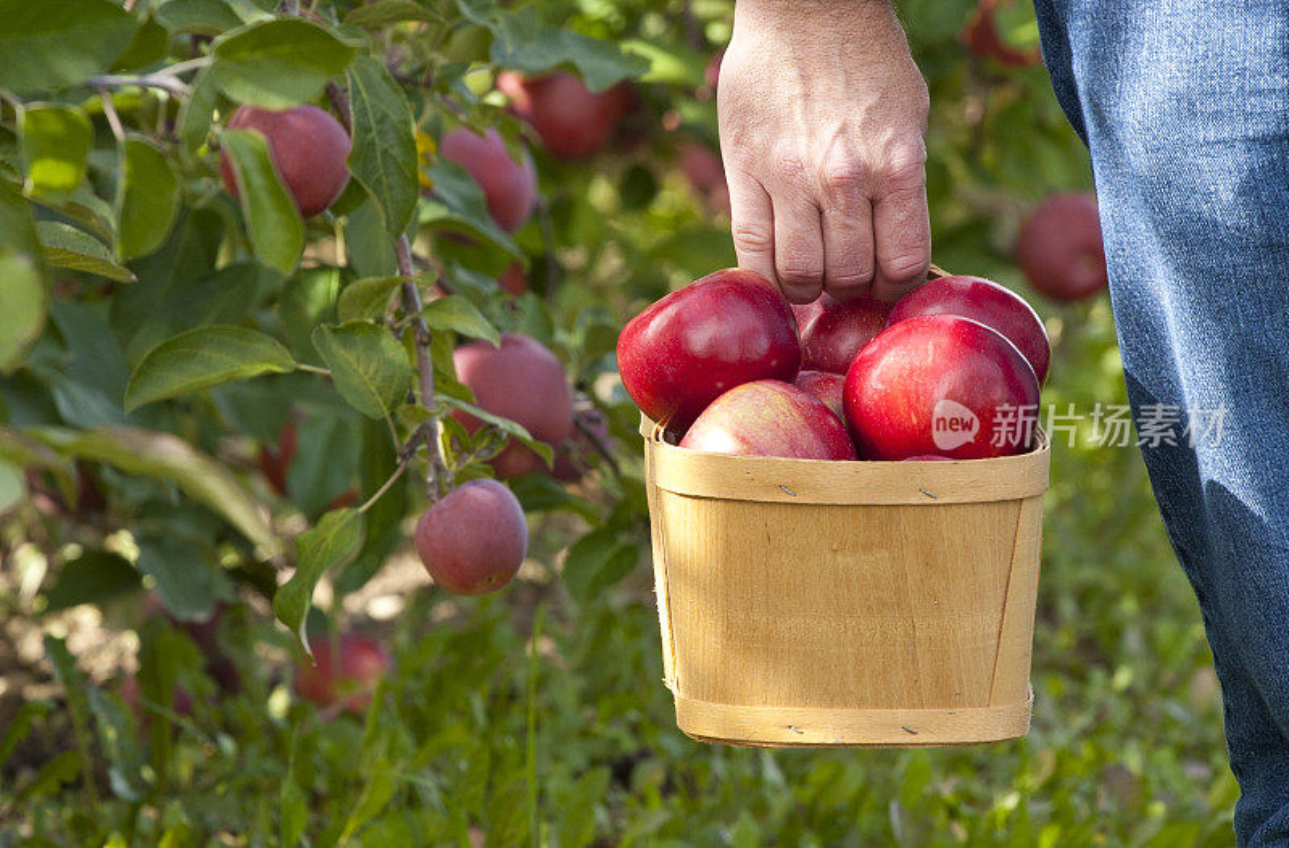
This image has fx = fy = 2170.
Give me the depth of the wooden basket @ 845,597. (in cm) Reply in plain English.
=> The wooden basket @ 845,597 sits about 95.6 centimeters away.
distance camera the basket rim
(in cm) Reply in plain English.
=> It's about 92.9 centimeters away.
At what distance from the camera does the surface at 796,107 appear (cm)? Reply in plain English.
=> About 101.3 centimeters from the camera.
